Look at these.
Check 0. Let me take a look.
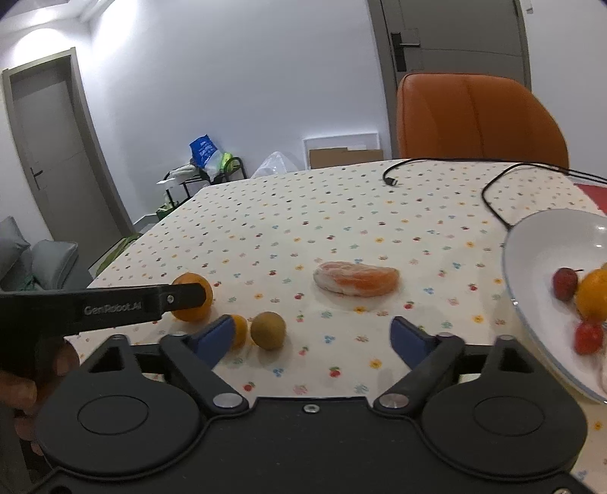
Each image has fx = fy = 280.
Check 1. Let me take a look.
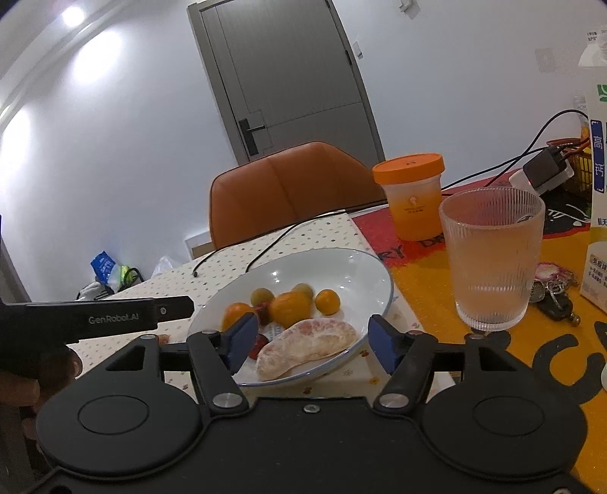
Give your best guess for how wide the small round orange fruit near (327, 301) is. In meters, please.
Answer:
0.026 m
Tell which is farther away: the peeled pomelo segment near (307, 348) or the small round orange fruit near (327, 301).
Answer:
the small round orange fruit
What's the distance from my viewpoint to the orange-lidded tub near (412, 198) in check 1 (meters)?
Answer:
0.352 m
